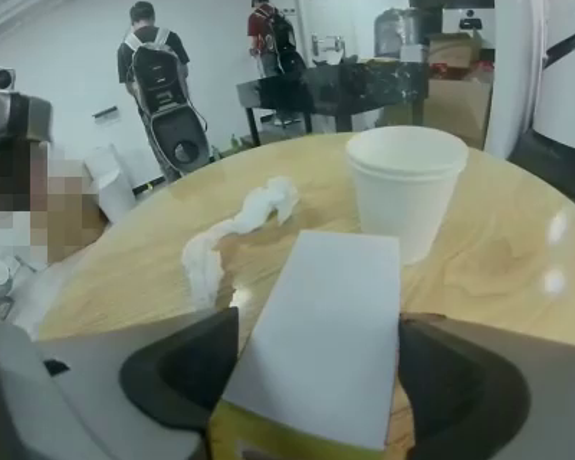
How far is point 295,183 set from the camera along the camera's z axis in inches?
10.45

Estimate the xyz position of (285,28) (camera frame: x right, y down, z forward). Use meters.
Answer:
(-0.087, -2.094, 1.723)

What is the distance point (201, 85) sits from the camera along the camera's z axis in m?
2.245

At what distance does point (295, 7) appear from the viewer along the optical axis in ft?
7.029

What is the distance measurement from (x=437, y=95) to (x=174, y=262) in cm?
117.4

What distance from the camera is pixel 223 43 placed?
81.96 inches

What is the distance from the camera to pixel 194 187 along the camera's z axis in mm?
325

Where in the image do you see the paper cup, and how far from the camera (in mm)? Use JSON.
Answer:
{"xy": [406, 186], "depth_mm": 98}

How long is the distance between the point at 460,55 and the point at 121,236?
5.606 feet

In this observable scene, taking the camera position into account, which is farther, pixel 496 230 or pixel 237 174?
pixel 237 174

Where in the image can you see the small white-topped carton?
[318,338]

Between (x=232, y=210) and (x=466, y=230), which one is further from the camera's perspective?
(x=232, y=210)

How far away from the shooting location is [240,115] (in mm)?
2659

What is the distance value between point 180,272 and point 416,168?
0.644ft

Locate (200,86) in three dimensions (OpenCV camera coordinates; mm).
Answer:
(-1101, -1692, 2246)

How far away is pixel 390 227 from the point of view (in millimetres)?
122

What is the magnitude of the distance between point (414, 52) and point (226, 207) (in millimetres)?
1658

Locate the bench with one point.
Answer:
(531, 258)

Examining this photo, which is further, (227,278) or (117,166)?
(117,166)

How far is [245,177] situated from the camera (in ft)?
1.030
